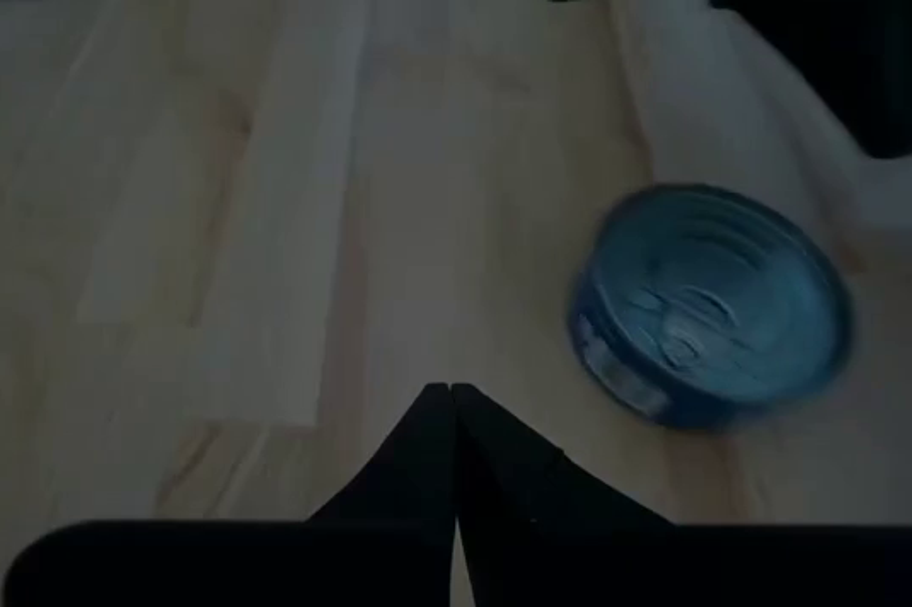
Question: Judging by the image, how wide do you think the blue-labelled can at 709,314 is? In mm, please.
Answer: About 83 mm, judging by the image.

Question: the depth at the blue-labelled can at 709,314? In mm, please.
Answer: It's about 187 mm away.

